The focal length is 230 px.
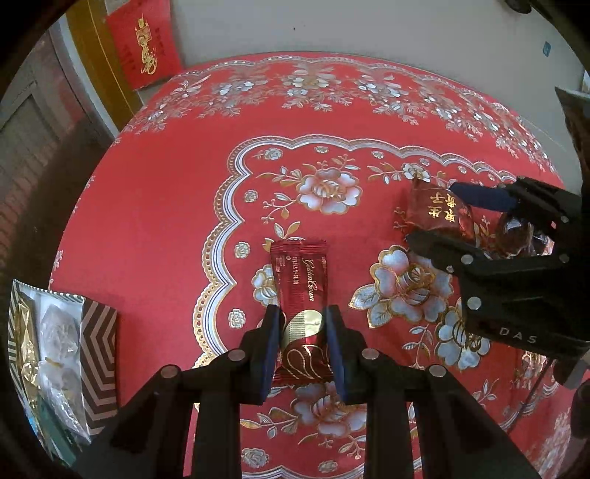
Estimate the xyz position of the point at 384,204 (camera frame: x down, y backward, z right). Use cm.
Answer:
(-3.7, -15.9, 6.4)

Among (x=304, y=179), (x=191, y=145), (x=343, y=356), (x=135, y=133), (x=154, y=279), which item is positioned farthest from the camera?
(x=135, y=133)

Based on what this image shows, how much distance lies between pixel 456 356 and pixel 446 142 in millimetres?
222

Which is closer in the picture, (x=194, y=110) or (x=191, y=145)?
(x=191, y=145)

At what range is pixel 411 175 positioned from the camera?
173 mm

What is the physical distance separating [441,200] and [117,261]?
253 millimetres

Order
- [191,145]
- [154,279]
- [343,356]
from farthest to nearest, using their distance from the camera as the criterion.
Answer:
1. [191,145]
2. [154,279]
3. [343,356]

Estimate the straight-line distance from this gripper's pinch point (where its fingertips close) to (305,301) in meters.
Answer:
0.015

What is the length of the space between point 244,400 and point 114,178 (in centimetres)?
26.6

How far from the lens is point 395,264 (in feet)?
0.463

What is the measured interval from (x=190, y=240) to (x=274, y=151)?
102 millimetres

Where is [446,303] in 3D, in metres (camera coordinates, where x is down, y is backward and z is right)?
(0.035, -0.130, 0.101)

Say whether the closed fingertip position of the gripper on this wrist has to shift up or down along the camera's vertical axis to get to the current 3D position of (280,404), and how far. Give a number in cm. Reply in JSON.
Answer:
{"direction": "down", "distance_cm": 5.1}

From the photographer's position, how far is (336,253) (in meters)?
0.144

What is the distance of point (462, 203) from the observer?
0.430ft

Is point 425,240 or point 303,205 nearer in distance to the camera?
point 425,240

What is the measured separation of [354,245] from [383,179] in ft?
0.224

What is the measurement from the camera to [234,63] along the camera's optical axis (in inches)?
11.40

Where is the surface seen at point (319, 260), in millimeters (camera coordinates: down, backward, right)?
(4, -136, 11)

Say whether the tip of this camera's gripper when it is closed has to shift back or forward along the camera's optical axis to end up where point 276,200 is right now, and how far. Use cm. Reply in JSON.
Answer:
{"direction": "forward", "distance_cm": 3.0}

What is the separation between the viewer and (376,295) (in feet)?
0.436

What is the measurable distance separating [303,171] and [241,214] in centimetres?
6.0

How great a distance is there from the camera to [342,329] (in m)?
0.094

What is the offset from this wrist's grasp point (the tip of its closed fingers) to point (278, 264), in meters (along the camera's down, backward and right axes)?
(-0.028, -0.004, -0.013)

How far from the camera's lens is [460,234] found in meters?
0.127

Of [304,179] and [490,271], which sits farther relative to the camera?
[304,179]

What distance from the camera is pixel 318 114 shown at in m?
0.206
